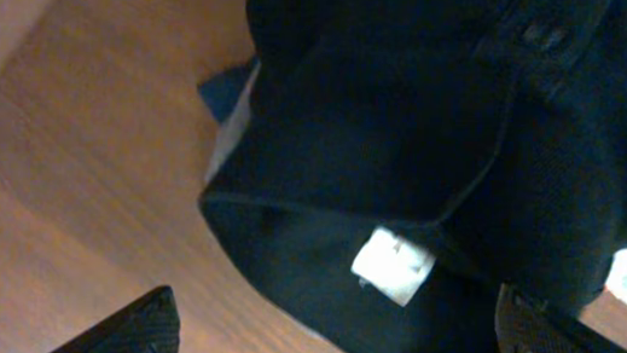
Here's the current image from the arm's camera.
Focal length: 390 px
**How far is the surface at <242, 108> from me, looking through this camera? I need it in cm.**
32.7 centimeters

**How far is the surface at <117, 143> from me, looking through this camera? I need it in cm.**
34.5 centimeters

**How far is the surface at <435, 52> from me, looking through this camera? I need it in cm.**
20.2 centimeters

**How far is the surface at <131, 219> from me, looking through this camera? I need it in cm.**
34.3 centimeters

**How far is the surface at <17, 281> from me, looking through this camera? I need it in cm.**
34.5 centimeters

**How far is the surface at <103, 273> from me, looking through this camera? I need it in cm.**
34.3 centimeters

